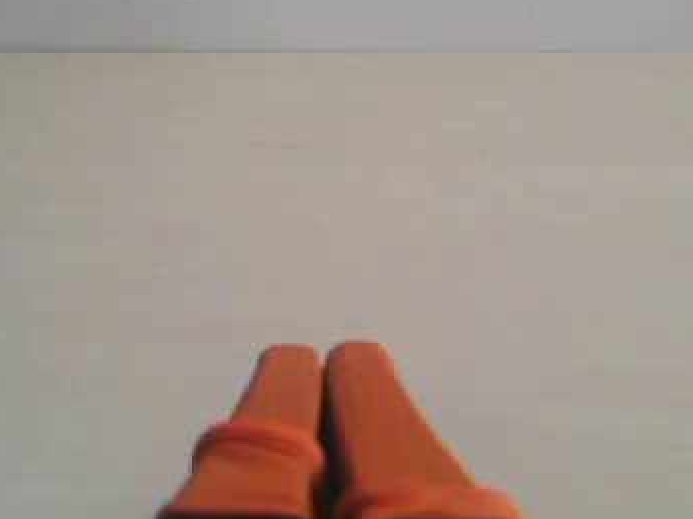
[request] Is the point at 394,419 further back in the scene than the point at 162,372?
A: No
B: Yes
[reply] A: No
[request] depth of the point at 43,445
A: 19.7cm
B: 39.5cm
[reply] B: 39.5cm
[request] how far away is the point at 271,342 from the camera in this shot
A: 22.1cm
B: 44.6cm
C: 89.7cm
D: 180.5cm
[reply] B: 44.6cm
